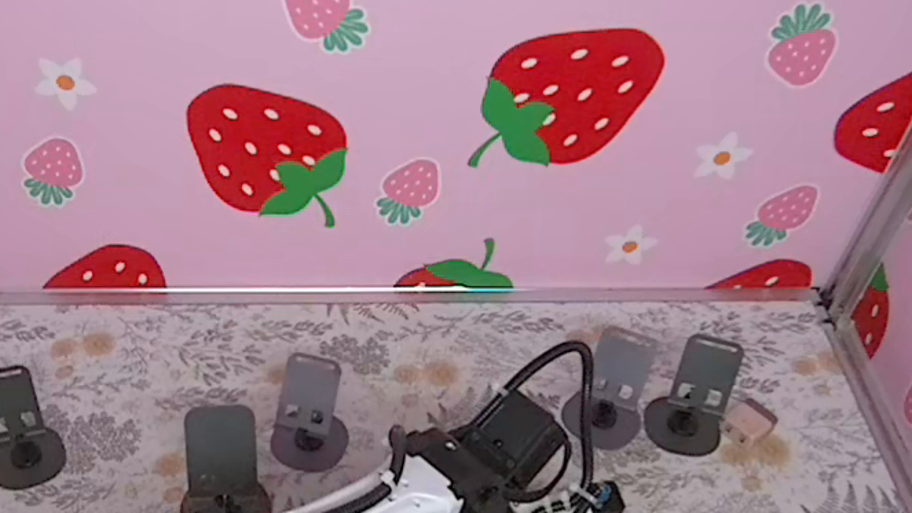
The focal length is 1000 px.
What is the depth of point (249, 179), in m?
1.159
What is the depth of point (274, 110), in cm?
108.1
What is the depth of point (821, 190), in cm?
115.9
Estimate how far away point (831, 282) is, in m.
1.260
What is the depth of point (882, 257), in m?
1.195
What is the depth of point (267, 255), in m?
1.224
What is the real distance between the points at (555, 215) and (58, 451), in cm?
62.9
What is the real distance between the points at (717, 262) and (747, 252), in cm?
3.7
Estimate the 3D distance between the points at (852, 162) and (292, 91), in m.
0.639
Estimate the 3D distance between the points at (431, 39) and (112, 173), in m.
0.383
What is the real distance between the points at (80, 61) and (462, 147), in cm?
42.0
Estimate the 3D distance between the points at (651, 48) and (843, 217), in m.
0.355
